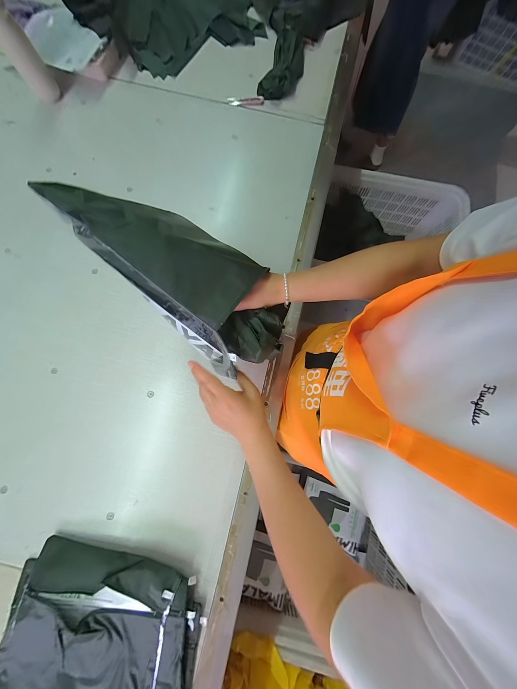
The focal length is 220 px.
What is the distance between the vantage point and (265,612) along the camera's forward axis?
77.7 cm

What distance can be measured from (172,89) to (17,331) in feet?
2.608

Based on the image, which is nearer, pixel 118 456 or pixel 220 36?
pixel 118 456

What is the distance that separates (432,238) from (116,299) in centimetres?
59.2

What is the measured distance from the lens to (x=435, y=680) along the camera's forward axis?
0.132m

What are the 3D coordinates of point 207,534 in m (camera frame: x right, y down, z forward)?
(-0.100, 0.372, 0.437)

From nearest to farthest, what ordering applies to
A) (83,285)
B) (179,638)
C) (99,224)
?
(99,224) → (179,638) → (83,285)

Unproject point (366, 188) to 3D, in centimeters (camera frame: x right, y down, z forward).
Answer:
(58.3, -84.7, 121.2)

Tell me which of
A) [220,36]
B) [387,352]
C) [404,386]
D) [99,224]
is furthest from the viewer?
[220,36]

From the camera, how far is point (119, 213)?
250 millimetres

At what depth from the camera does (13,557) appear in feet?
1.401

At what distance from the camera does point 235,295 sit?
294 millimetres

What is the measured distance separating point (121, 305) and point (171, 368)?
0.186m

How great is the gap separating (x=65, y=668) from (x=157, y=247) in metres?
0.707

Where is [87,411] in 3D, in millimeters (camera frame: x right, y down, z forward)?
(-373, 146, 487)

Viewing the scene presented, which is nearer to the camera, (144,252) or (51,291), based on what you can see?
(144,252)

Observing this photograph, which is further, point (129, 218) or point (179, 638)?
point (179, 638)

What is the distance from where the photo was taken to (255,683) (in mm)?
713

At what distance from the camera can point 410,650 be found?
0.149m

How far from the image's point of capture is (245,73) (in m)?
0.675

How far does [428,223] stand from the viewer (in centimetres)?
136.5

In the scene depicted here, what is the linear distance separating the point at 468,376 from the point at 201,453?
46.8 cm

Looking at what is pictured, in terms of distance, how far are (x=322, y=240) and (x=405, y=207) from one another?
1.644ft
